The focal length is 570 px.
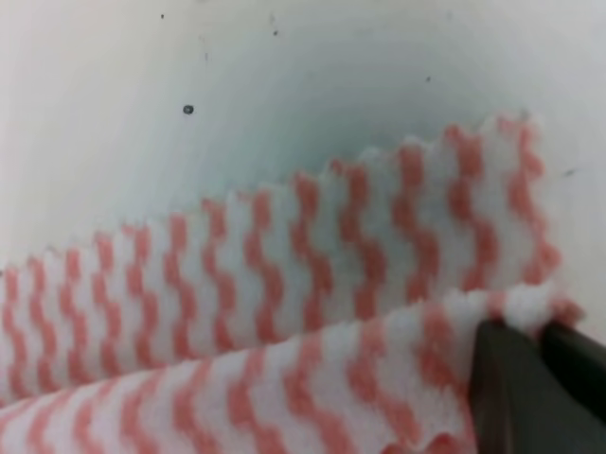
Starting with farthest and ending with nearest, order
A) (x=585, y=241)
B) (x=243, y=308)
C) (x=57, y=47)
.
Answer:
(x=57, y=47)
(x=243, y=308)
(x=585, y=241)

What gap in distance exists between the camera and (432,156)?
0.485ft

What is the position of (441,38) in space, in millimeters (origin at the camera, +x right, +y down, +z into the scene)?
(39, -54, 153)

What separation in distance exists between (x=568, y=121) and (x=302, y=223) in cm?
7.1

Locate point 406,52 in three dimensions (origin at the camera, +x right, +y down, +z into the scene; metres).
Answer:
(0.031, -0.052, 0.157)

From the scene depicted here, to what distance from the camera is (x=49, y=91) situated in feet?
0.683

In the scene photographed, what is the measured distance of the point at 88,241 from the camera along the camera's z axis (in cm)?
19.4

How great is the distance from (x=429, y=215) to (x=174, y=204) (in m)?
0.080

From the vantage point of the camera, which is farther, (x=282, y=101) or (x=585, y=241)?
(x=282, y=101)

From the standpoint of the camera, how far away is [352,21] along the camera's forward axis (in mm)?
164

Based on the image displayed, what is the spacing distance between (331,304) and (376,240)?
0.069 feet

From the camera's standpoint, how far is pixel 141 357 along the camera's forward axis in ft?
0.589

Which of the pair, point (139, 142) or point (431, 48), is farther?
point (139, 142)

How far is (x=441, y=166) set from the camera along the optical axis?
0.146m

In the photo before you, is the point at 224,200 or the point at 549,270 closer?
the point at 549,270

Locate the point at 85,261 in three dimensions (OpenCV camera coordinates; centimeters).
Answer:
(-6.8, 0.6, 19.1)

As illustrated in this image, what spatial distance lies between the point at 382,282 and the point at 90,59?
0.130m

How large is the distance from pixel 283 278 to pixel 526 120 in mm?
74

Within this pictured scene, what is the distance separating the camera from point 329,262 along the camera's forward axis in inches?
6.16

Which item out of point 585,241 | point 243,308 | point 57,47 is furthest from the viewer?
point 57,47

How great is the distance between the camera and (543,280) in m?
0.136

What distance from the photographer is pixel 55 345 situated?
0.626ft

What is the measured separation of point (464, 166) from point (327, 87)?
0.047 m
